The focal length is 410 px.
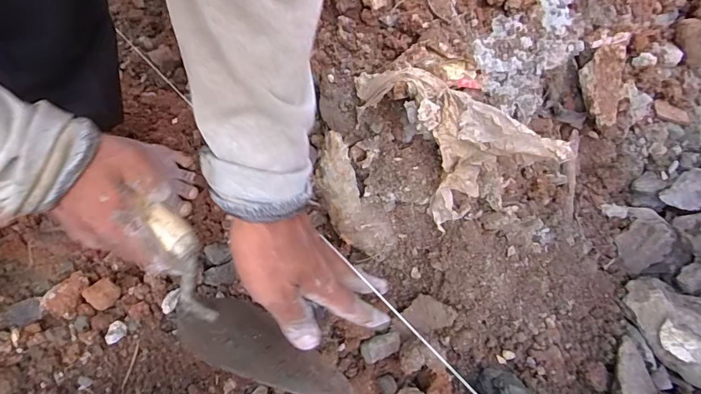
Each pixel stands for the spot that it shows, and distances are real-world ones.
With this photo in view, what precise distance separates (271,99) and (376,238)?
24.9 centimetres

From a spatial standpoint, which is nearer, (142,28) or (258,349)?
(258,349)

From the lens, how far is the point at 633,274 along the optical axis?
0.52 m

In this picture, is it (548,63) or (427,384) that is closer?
(427,384)

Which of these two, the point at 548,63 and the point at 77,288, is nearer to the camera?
the point at 77,288

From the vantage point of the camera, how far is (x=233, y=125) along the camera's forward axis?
24.7cm

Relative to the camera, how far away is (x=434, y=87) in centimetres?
37.9

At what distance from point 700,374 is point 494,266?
0.23 m

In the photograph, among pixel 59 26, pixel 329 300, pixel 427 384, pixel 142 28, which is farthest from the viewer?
pixel 142 28

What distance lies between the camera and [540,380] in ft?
1.42

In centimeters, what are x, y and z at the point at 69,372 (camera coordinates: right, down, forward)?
(-27.6, 17.3, 40.4)

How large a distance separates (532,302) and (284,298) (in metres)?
0.32

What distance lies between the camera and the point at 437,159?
43.2cm

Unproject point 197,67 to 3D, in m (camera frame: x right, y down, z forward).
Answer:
(-0.089, -0.076, 0.240)

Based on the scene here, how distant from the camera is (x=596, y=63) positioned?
1.699 feet

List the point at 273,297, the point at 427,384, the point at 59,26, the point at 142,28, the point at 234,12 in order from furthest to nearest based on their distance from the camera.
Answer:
the point at 142,28 → the point at 427,384 → the point at 59,26 → the point at 273,297 → the point at 234,12

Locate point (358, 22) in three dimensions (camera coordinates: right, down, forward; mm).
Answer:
(8, -192, 453)

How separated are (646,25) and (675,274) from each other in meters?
0.33

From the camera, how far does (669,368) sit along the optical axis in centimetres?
45.2

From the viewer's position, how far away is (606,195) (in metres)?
0.57

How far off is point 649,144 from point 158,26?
2.536ft

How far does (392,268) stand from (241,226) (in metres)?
0.24

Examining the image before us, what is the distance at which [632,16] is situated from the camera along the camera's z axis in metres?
0.56
